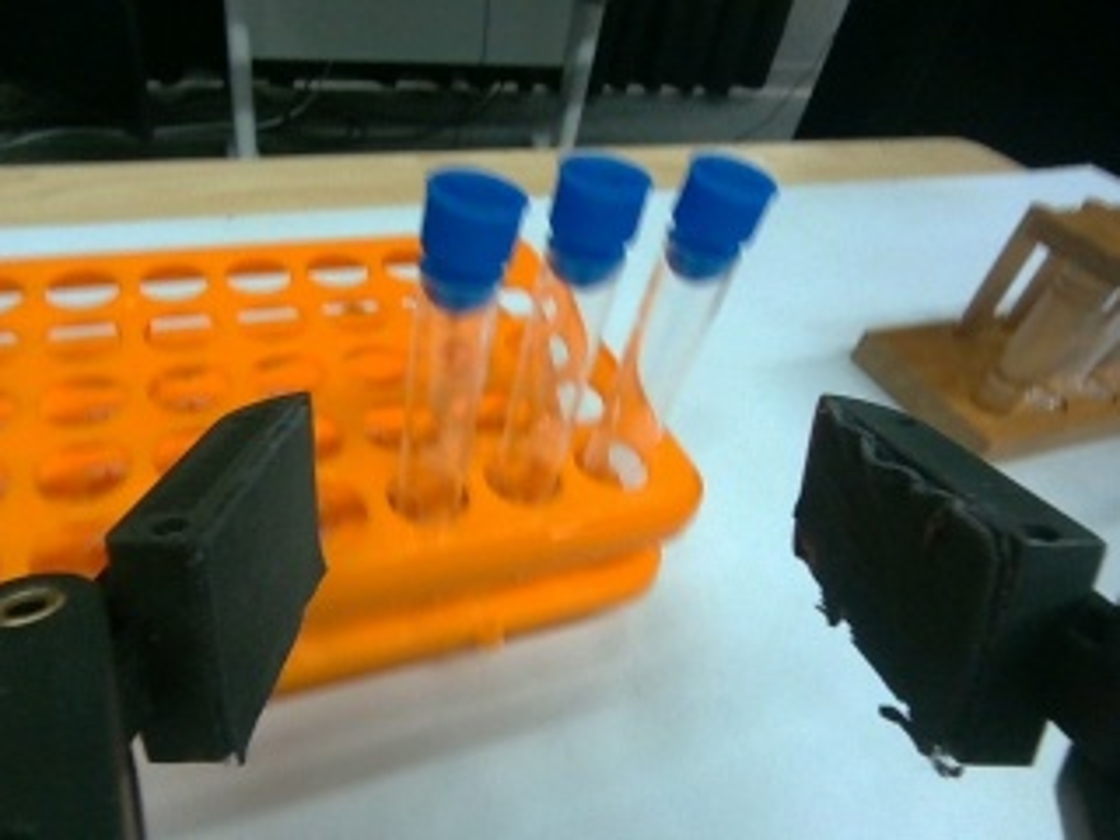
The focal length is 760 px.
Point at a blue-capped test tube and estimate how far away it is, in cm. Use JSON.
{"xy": [729, 190], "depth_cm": 13.0}
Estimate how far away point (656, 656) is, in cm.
19.8
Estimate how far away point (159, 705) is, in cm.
7.2
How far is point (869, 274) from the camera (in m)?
0.376
